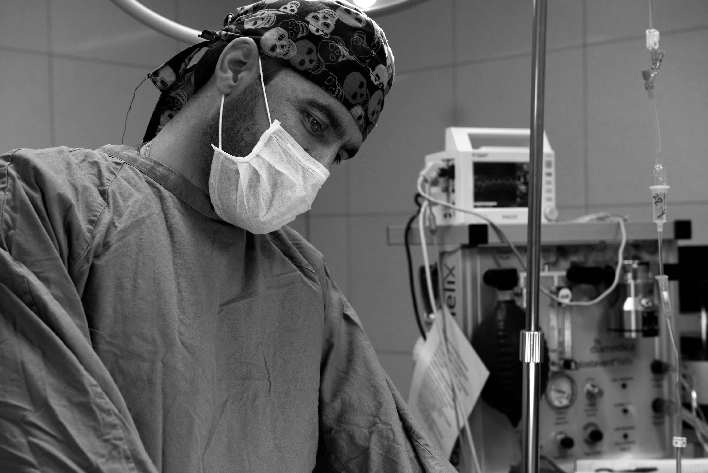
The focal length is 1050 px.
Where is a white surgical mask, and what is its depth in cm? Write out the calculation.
Location: (264, 180)
Endpoints: (214, 210), (308, 154)
Size in pixels = √((308 − 214)² + (210 − 154)²) = 109 px
Physical size ≈ 13.6 cm
Distance = focal length × physical size / size in pixels = 1050 × 13.6 / 109 = 131.0 cm
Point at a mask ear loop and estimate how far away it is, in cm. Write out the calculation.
Location: (264, 97)
Endpoints: (219, 148), (265, 83)
Size in pixels = √((265 − 219)² + (148 − 83)²) = 80 px
Physical size ≈ 10.0 cm
Distance = focal length × physical size / size in pixels = 1050 × 10.0 / 80 = 131.2 cm
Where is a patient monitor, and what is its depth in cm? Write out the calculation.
Location: (489, 176)
Endpoints: (425, 162), (554, 181)
Size in pixels = √((554 − 425)² + (181 − 162)²) = 130 px
Physical size ≈ 23.5 cm
Distance = focal length × physical size / size in pixels = 1050 × 23.5 / 130 = 189.8 cm
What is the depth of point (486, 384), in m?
1.708
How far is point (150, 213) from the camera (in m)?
1.260
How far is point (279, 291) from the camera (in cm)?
136.7
